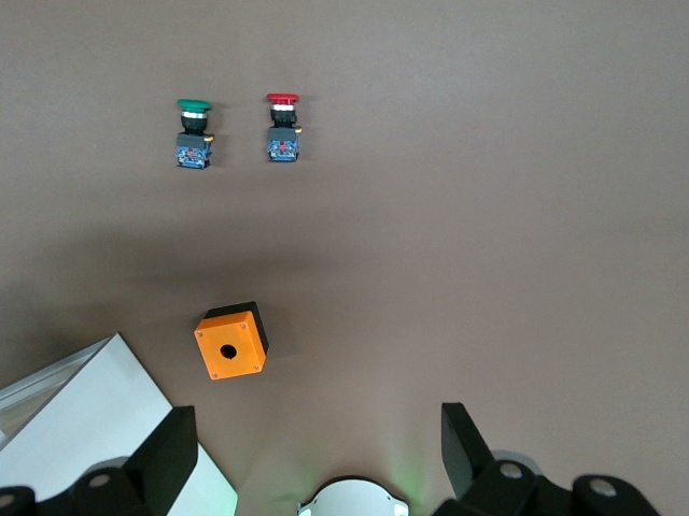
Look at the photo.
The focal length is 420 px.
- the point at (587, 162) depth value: 532mm
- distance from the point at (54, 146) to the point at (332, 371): 482mm
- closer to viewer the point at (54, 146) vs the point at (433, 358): the point at (54, 146)
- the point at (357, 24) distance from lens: 478mm
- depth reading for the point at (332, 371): 635mm
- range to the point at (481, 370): 635mm
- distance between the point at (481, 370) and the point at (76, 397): 545mm
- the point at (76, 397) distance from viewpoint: 486mm
